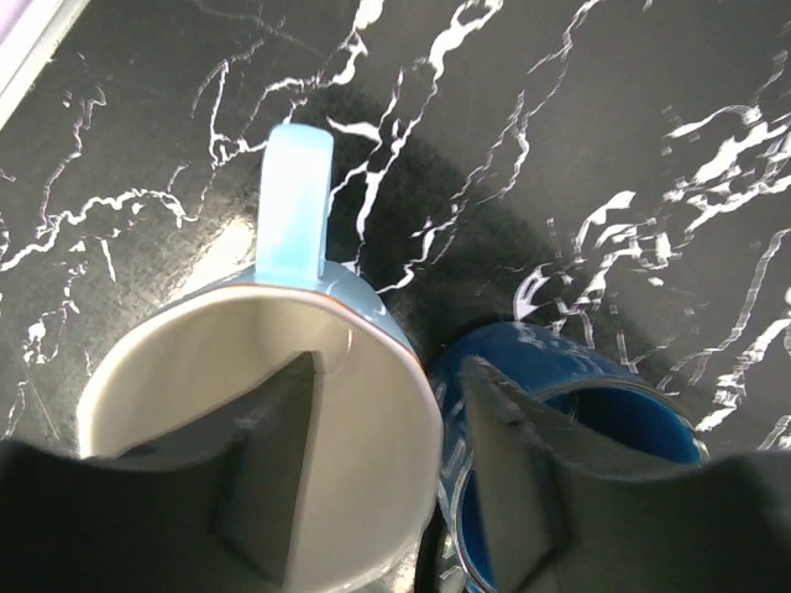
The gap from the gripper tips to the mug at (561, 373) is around 53 mm.
